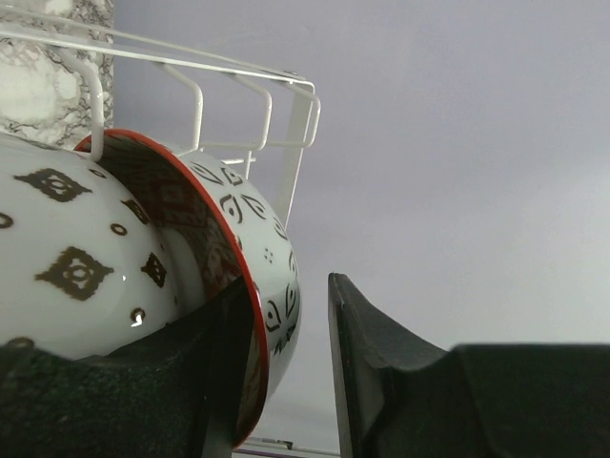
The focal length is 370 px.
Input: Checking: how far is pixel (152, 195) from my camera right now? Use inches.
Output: The depth is 5.6 in.
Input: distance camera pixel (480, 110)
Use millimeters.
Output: Looks like 458 mm.
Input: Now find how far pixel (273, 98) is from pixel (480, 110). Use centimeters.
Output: About 25.7 cm, straight-line.
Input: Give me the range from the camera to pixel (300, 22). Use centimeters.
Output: 42.6 cm, roughly.
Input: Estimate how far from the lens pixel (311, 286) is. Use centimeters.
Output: It's 57.4 cm away.
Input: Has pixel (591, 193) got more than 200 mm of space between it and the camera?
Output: yep
